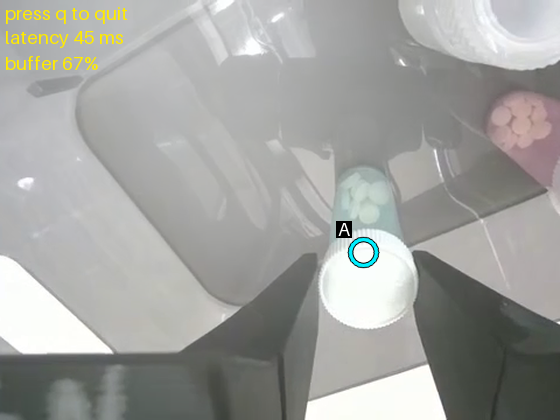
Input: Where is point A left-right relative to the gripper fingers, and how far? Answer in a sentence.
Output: Taken left-right from the claw, point A is located 4 mm left.
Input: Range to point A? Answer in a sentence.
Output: The range from the camera to point A is 92 mm.
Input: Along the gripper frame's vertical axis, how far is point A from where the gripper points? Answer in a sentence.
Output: The up/down move of the end effector in its own frame that lines it up with point A is 14 mm up.
